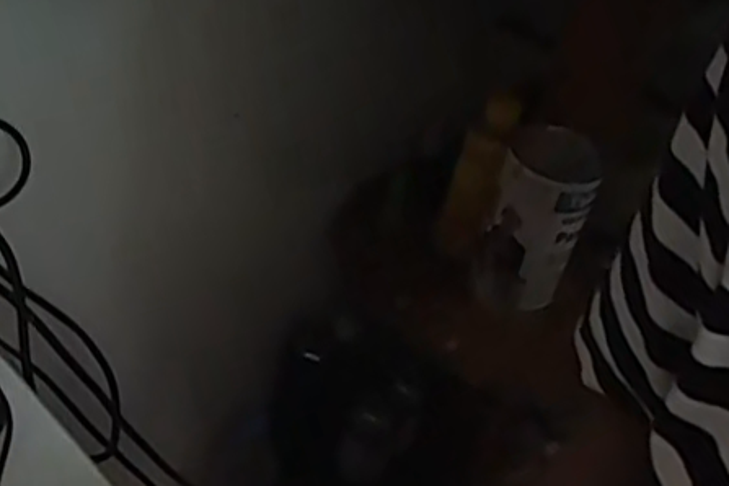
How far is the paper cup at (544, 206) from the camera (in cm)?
87.8
